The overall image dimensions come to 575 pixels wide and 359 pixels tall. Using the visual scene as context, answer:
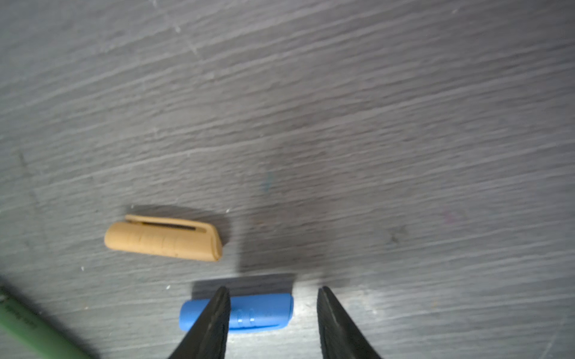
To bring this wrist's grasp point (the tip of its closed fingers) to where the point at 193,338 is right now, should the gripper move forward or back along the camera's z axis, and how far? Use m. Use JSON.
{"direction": "back", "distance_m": 0.030}

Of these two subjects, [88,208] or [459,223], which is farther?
[88,208]

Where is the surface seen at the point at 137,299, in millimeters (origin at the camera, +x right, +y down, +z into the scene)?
(-80, 64, 117)

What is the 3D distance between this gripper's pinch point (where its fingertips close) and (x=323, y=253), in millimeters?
31

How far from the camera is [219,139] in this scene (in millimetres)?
102

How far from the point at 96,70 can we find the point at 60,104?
0.092 ft

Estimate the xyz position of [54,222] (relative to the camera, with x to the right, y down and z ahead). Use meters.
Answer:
(-0.129, 0.022, 0.117)

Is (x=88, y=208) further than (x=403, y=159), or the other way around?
(x=88, y=208)

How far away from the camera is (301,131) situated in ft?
0.319

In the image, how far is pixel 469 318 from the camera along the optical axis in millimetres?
98

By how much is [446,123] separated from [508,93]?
0.026 meters

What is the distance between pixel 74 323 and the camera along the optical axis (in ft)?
0.406

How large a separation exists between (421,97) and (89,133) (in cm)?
16.7

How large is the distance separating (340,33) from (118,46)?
109mm

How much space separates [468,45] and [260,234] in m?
0.122

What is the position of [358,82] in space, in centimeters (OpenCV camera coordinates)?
(3.9, -4.3, 9.2)

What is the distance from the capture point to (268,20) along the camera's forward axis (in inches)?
3.68

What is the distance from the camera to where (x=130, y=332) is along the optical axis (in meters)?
0.120

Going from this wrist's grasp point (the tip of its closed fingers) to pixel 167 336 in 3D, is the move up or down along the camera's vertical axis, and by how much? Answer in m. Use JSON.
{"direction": "down", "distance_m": 0.034}

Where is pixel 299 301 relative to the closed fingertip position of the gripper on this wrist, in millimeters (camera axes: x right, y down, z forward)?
(14, 9, 12)

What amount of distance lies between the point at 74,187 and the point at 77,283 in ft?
0.180

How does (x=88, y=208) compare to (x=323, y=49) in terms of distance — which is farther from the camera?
(x=88, y=208)

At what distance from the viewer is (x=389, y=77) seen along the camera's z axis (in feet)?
0.297

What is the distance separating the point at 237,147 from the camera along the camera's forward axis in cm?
10.1

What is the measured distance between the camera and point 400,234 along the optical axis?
0.097 meters
